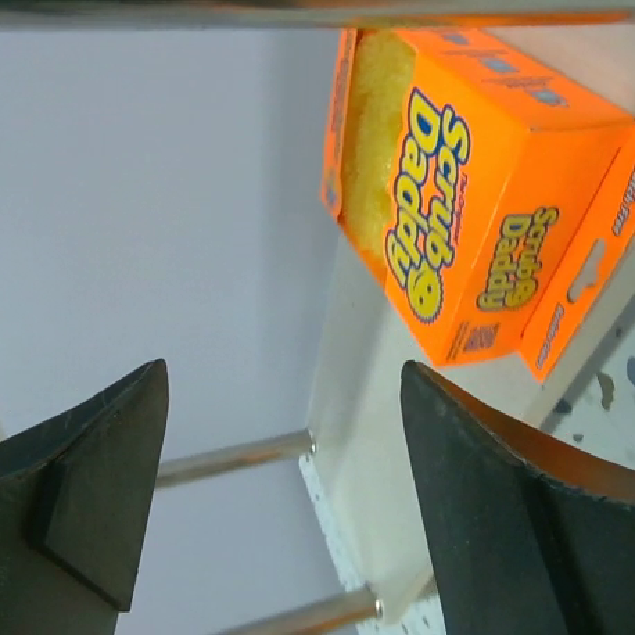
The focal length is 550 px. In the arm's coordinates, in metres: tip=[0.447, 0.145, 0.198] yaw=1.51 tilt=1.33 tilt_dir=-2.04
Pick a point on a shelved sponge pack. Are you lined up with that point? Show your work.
Shelved sponge pack: pixel (472, 205)
Spot straight below the gripper: (629, 322)
Gap right in the image ≈ -0.033 m
Gap up in the image ≈ 0.032 m
Image right, in the arm's axes = (cos(yaw), sin(yaw)) = (cos(1.51), sin(1.51)) = (0.061, 0.998)
Image up, in the arm's axes = (-sin(yaw), cos(yaw)) = (-0.998, 0.061)
Move = gap right * image right + gap up * image up = -0.033 * (0.061, 0.998) + 0.032 * (-0.998, 0.061) = (-0.034, -0.031) m
Target = tip + move = (0.447, 0.145) + (-0.034, -0.031) = (0.413, 0.114) m
Length of the move = sqrt((-0.034)^2 + (-0.031)^2) = 0.046 m
Lined up (within 0.02 m)? 0.046 >= 0.02, so no
